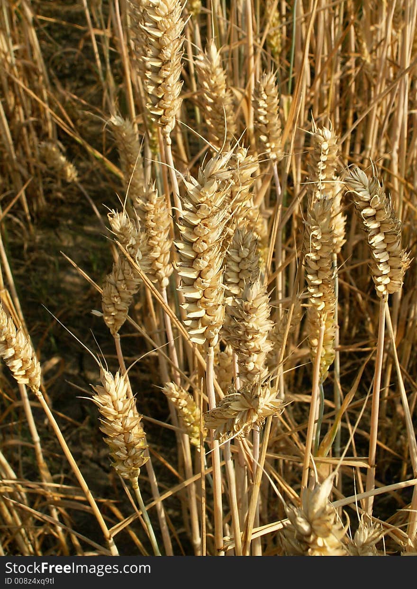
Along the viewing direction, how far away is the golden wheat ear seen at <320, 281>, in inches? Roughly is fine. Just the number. 17
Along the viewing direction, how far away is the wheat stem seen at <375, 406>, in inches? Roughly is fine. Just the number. 19
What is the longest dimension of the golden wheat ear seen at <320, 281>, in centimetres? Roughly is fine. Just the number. 9
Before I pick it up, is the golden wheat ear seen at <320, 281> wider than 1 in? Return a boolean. False
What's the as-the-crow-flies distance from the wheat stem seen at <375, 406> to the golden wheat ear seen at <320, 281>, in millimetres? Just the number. 81
